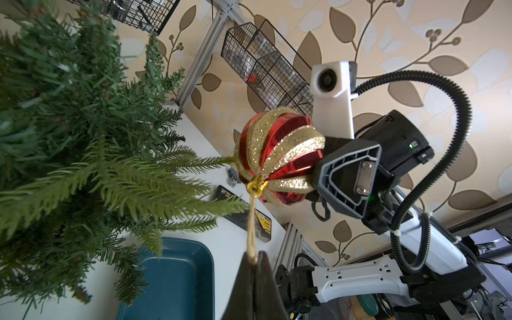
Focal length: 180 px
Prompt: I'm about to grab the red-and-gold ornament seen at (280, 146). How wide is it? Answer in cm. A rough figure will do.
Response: about 7 cm

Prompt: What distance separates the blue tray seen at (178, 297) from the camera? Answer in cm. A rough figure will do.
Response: about 38 cm

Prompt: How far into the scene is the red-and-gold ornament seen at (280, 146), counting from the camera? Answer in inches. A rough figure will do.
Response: about 5 in

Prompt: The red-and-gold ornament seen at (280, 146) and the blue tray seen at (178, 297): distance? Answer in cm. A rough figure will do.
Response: about 42 cm

